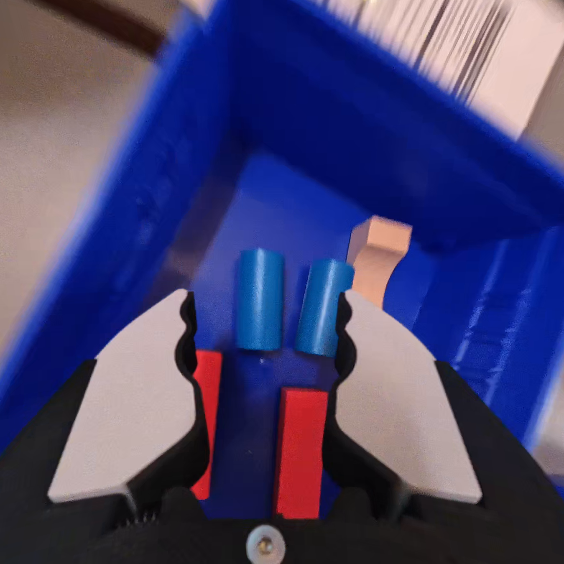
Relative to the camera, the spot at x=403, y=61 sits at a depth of 0.154 m.
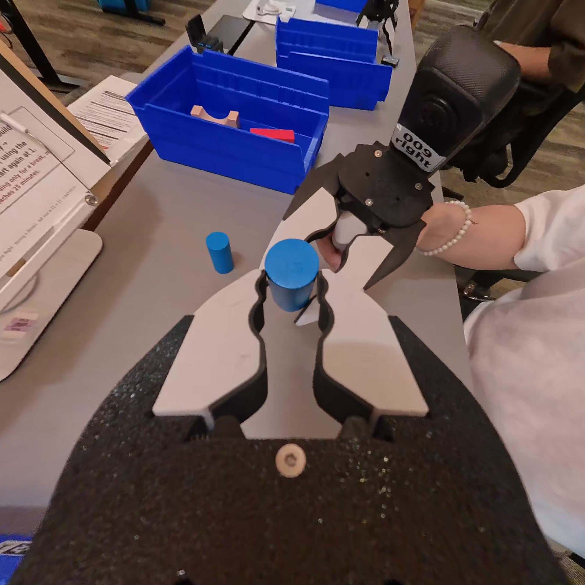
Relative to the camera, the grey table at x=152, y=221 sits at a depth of 0.398 m.
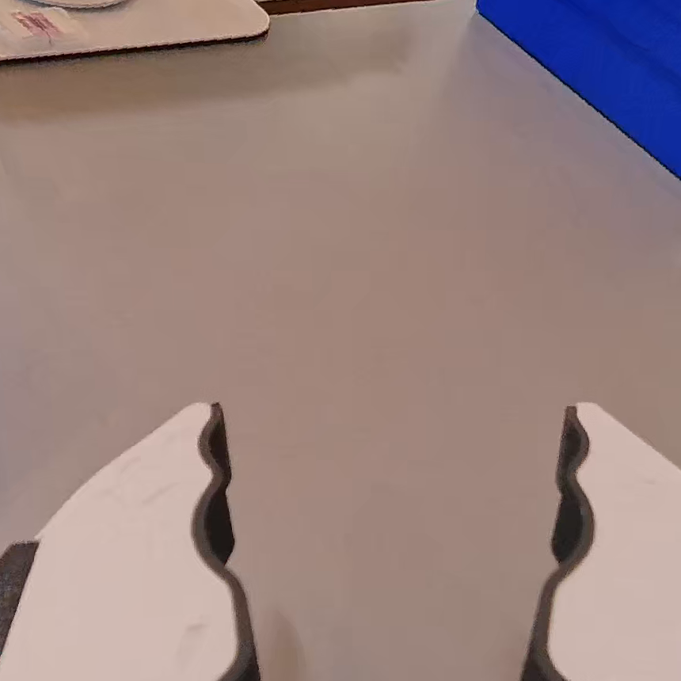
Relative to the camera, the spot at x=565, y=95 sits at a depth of 0.516 m.
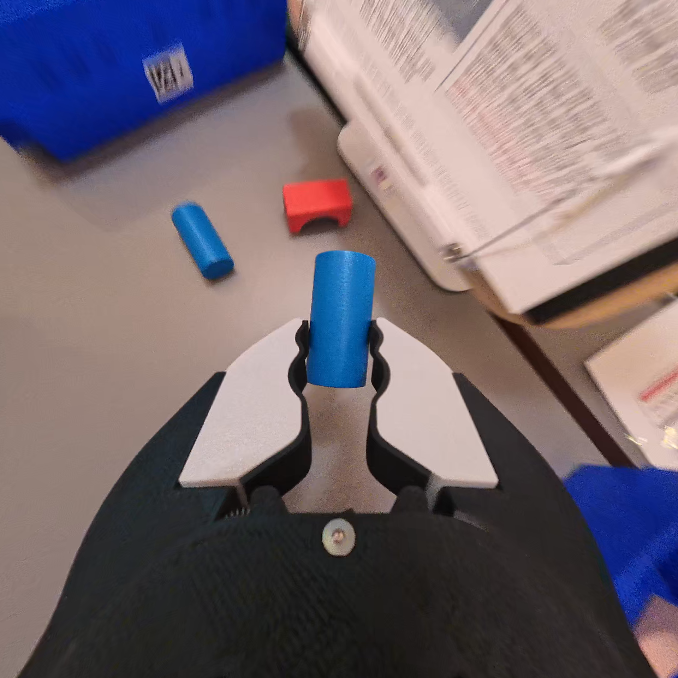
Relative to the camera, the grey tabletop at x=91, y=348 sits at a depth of 0.238 m.
